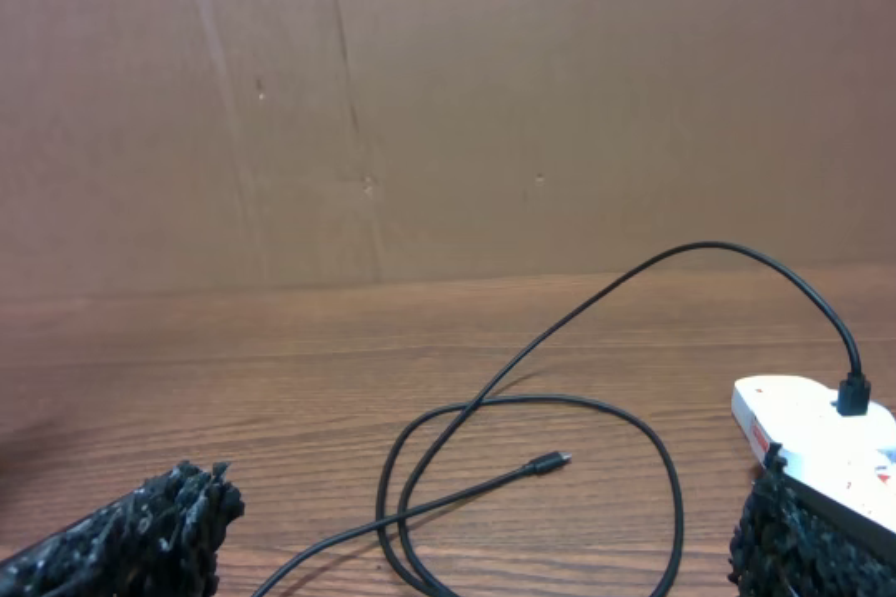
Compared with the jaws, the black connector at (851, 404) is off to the right.
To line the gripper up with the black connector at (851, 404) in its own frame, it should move 193 mm to the right and 99 mm down.
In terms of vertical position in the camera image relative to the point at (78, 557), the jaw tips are further up.
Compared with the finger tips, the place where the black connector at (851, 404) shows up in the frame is higher.
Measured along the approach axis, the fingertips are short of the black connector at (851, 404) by 164 mm.
